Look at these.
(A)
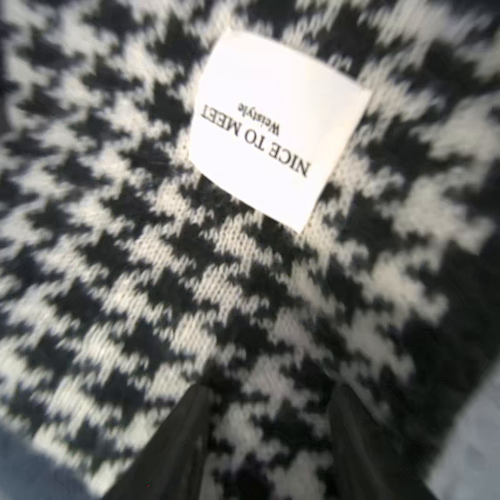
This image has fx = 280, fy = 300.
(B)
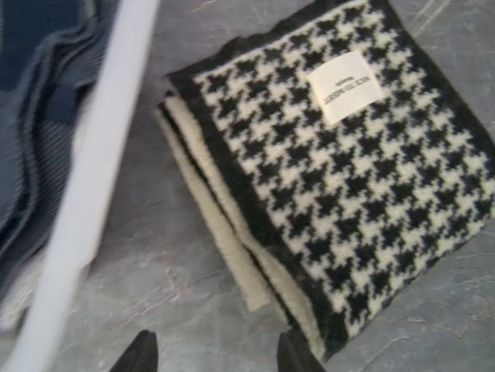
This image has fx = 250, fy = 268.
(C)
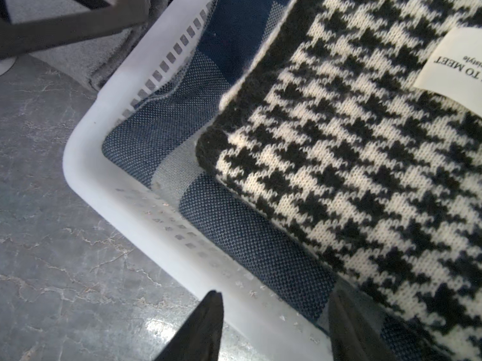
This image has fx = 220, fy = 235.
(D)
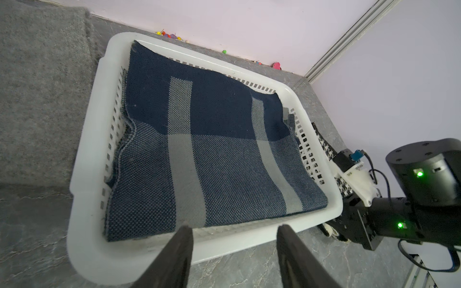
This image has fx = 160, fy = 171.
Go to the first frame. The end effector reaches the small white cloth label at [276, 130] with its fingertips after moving 0.3 centimeters to the right, 8.0 centimeters up and 2.4 centimeters forward.
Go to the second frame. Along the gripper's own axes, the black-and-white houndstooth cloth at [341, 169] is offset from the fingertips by 8.7 centimeters to the right, 3.1 centimeters up and 10.4 centimeters forward.
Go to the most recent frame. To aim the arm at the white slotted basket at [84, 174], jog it 11.6 centimeters to the left and 0.9 centimeters up.
